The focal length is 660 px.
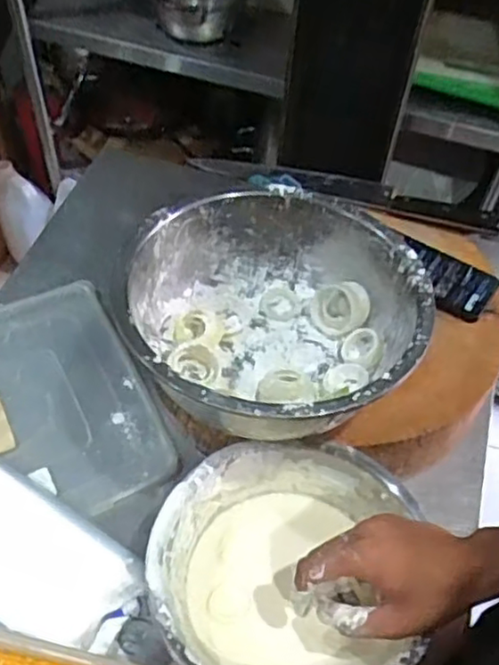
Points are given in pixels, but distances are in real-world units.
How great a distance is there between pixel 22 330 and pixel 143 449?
19.9 cm

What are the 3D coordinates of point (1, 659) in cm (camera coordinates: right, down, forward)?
(-20.2, 26.7, 52.5)

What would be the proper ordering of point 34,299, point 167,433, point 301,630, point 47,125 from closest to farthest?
1. point 301,630
2. point 167,433
3. point 34,299
4. point 47,125

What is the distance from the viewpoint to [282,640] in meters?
0.56

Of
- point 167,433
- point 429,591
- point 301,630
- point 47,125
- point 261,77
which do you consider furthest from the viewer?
point 47,125

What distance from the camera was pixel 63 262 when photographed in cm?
83.1

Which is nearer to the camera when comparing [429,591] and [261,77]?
[429,591]

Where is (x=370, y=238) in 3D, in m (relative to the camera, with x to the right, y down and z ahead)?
(0.122, -0.094, 0.681)

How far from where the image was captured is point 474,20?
145.2 cm

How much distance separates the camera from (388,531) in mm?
505

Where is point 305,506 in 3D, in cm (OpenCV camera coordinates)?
(5.4, 17.1, 63.5)

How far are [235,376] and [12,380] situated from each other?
25.1 centimetres

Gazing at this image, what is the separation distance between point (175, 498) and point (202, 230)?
272 mm

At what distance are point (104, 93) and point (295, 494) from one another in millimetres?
1247

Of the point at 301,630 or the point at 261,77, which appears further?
the point at 261,77

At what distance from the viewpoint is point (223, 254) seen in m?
0.71

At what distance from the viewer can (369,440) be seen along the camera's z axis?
0.62 m

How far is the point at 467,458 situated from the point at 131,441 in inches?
14.02

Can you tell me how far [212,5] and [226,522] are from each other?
110.6 centimetres

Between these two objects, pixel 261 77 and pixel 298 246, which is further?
pixel 261 77

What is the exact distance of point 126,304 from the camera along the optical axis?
0.57m

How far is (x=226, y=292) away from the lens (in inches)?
28.01

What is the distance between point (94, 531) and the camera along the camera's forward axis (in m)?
0.62
